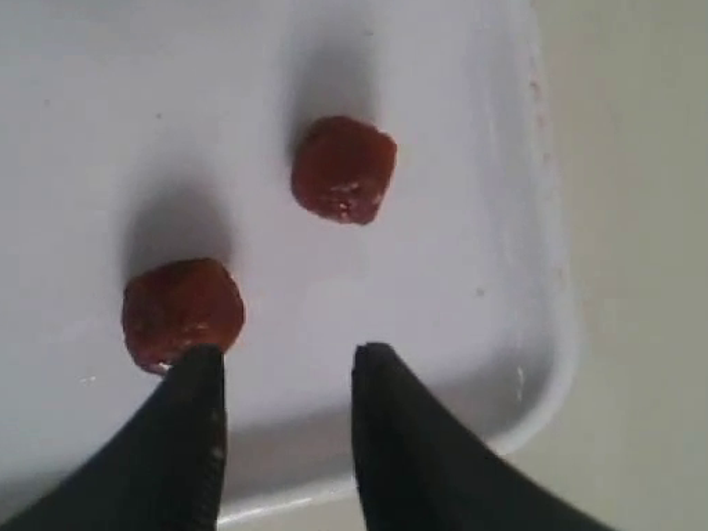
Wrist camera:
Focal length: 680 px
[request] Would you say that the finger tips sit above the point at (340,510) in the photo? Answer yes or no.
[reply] yes
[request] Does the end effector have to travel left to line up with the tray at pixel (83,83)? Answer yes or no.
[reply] yes
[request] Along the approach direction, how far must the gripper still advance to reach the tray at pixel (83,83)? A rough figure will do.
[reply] 65 millimeters
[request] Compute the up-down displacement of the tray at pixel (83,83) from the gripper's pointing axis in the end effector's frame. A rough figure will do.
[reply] up: 43 millimeters
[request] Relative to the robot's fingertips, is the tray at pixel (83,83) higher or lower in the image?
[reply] higher
